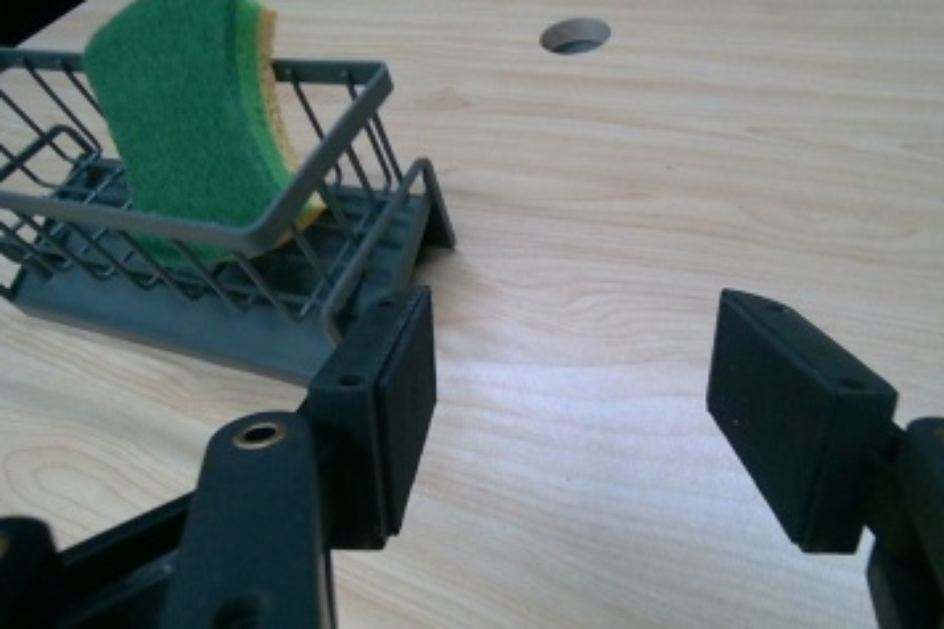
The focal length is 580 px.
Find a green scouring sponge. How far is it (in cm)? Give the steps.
Position in the image: (181, 54)
Edges: (107, 123), (277, 98)
Size in pixels = sqrt((277 - 107)**2 + (123 - 98)**2) = 172 px
Actual size ~ 6.7 cm
Depth = focal length * actual size / size in pixels = 580 * 6.7 / 172 = 22.6 cm
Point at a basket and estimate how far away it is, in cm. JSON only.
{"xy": [255, 313], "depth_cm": 25.6}
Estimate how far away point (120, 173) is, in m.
0.305
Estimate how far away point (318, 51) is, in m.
0.450
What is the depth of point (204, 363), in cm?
27.5
